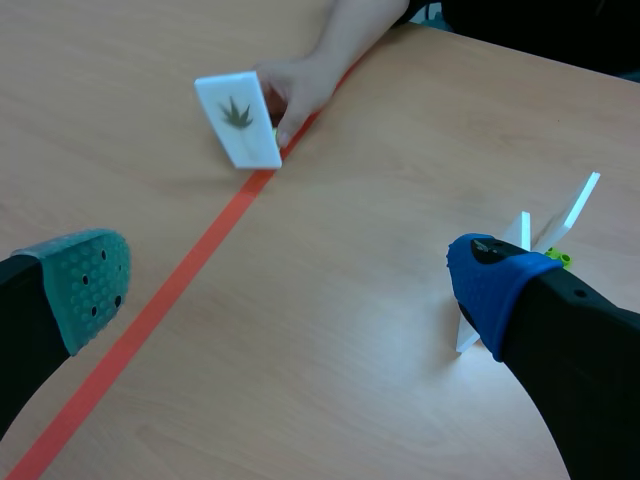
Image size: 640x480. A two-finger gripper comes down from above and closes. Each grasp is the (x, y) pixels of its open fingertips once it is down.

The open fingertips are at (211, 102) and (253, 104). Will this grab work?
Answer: No

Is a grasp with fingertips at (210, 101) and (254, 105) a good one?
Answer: No

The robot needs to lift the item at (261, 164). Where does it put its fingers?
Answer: [[186, 104], [277, 106]]

